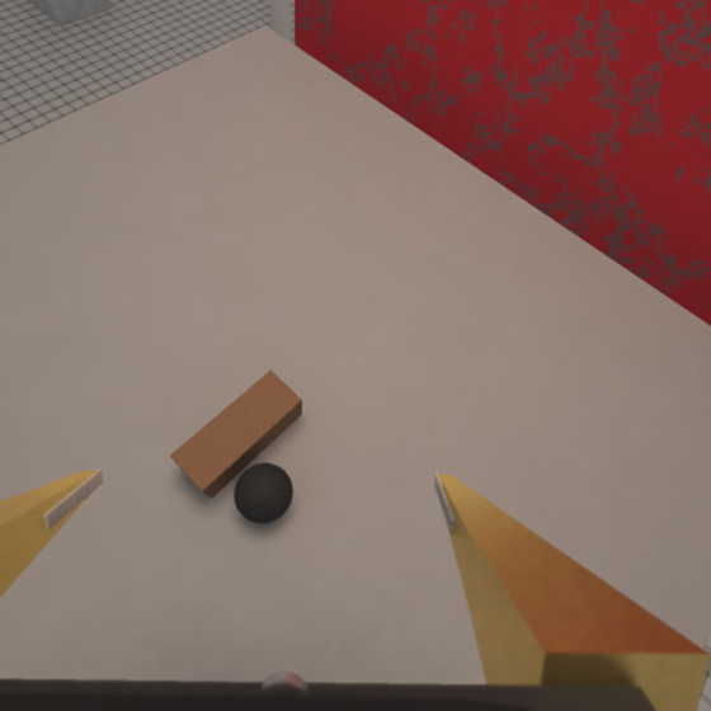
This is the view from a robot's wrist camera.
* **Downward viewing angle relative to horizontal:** 63 degrees
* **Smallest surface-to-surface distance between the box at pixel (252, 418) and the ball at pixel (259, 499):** 0.7 cm
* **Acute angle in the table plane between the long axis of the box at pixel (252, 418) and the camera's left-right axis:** 47 degrees
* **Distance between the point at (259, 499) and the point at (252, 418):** 6.0 cm
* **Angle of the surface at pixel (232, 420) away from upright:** 90 degrees
